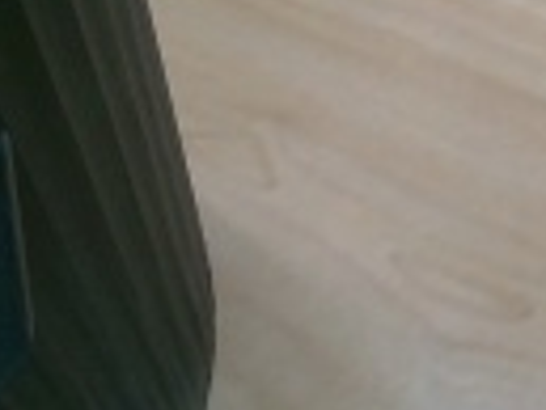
The z-distance from the camera to the point at (328, 306) is 22 cm.
In the real scene, the point at (196, 78) and the point at (328, 306) are separated by 9 cm, point to point.
From the viewpoint of this photo, the point at (129, 297) is 15 cm away.
The distance of the point at (129, 297) from the point at (230, 78) is about 13 cm.
Of the point at (95, 213) and the point at (230, 78), the one in front from the camera's view is the point at (95, 213).
For the point at (522, 390) versus the point at (285, 82), the deeper object is the point at (285, 82).
